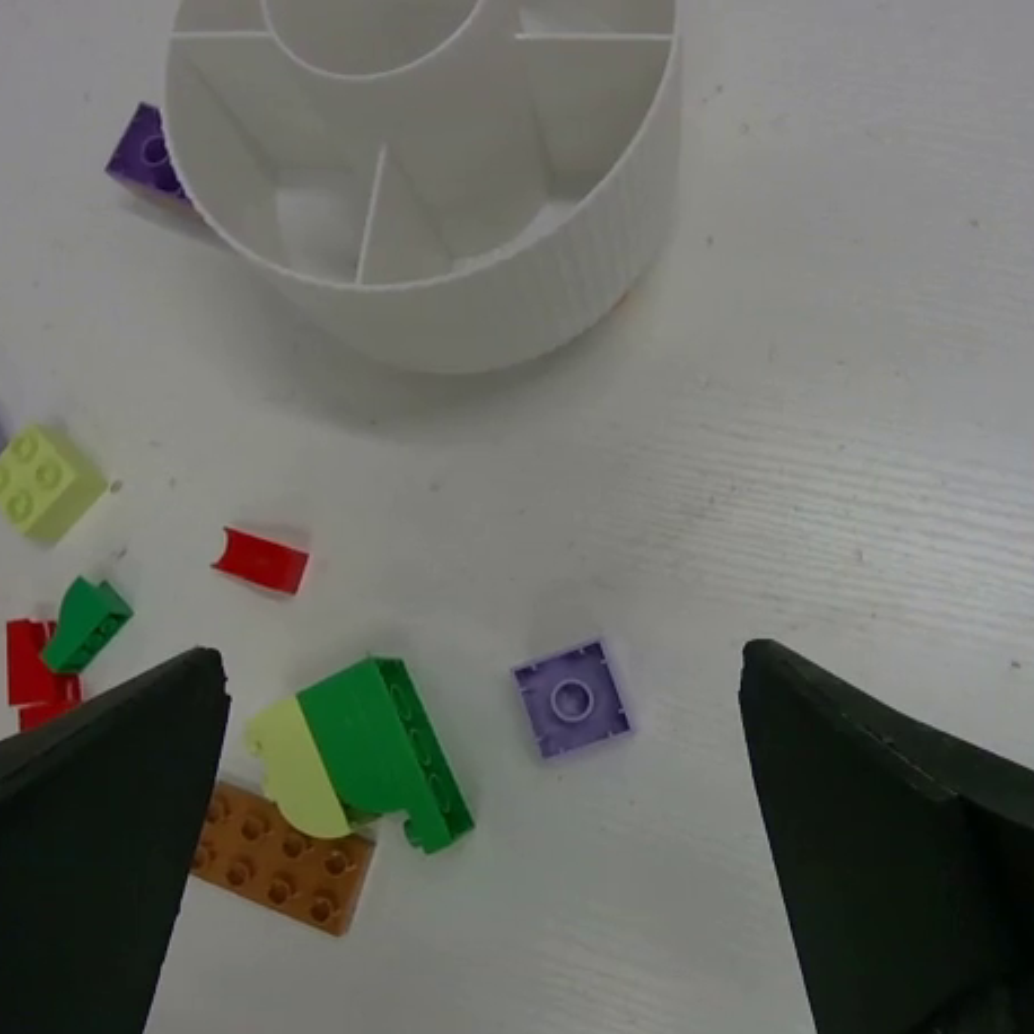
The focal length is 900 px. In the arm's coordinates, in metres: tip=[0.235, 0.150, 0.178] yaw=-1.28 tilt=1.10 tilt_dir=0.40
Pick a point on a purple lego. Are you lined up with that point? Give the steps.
Purple lego: at (576, 710)
Spot straight below the gripper: (584, 700)
Gap right in the picture ≈ -0.003 m
Gap up in the picture ≈ -0.003 m
Picture right, in the arm's axes = (cos(yaw), sin(yaw)) = (cos(-1.28), sin(-1.28)) = (0.287, -0.958)
Picture up, in the arm's axes = (-sin(yaw), cos(yaw)) = (0.958, 0.287)
Move = gap right × picture right + gap up × picture up = -0.003 × (0.287, -0.958) + (-0.003) × (0.958, 0.287) = (-0.004, 0.002) m
New position = tip + move = (0.235, 0.150) + (-0.004, 0.002) = (0.231, 0.152) m
Distance to move = √((-0.004)² + 0.002²) = 0.004 m
Lined up (within 0.02 m)? 0.004 < 0.02, so yes
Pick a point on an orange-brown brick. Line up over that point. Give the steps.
Orange-brown brick: at (253, 856)
Spot straight below the gripper: (584, 700)
Gap right in the picture ≈ -0.116 m
Gap up in the picture ≈ -0.051 m
Picture right, in the arm's axes = (cos(yaw), sin(yaw)) = (cos(-1.28), sin(-1.28)) = (0.287, -0.958)
Picture up, in the arm's axes = (-sin(yaw), cos(yaw)) = (0.958, 0.287)
Move = gap right × picture right + gap up × picture up = -0.116 × (0.287, -0.958) + (-0.051) × (0.958, 0.287) = (-0.082, 0.096) m
New position = tip + move = (0.235, 0.150) + (-0.082, 0.096) = (0.153, 0.246) m
Distance to move = √((-0.082)² + 0.096²) = 0.126 m
Already lined up (within 0.02 m)? 0.126 ≥ 0.02, so no
